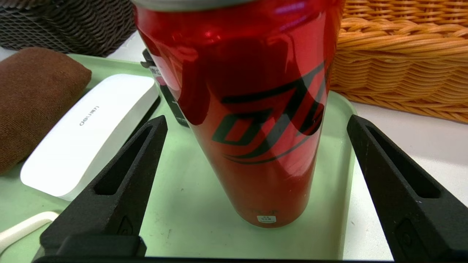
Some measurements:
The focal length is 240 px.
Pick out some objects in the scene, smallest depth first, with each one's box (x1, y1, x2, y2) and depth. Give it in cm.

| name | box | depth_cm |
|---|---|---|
| orange wicker basket | [331, 0, 468, 123] | 13.2 |
| green tray | [0, 55, 356, 263] | 17.0 |
| brown cloth | [0, 47, 91, 174] | 21.5 |
| dark brown wicker basket | [0, 0, 136, 56] | 28.9 |

